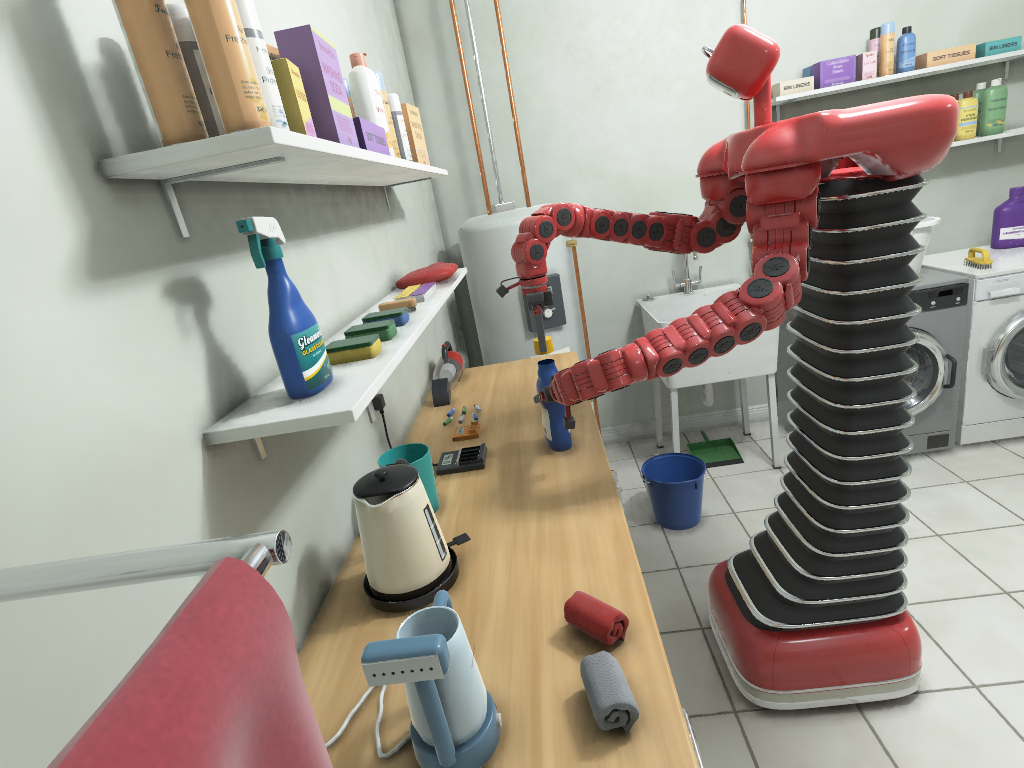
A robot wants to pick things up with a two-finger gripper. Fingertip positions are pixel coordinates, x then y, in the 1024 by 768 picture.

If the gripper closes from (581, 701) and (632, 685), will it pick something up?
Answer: Yes

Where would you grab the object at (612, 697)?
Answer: [[579, 701], [635, 686]]

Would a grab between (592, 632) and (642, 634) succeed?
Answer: No

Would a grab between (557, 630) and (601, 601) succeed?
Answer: Yes

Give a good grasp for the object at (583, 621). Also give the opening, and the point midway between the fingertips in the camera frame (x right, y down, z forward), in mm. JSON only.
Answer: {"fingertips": [[601, 648], [632, 619]], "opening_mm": 73, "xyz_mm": [155, 368, 826]}

